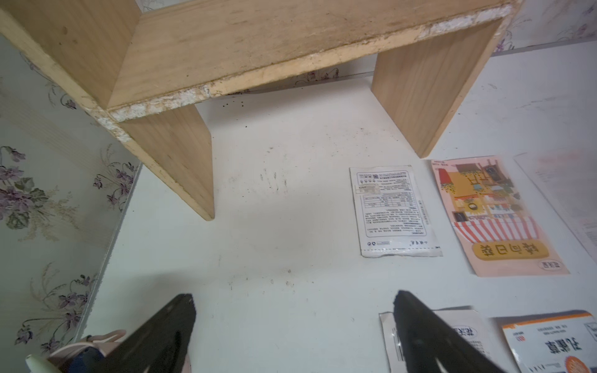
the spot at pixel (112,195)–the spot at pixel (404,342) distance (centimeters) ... 53
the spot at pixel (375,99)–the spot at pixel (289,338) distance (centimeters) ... 44
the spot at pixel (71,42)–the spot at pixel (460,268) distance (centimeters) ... 45
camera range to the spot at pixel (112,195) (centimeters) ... 42
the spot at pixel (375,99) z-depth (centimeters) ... 46
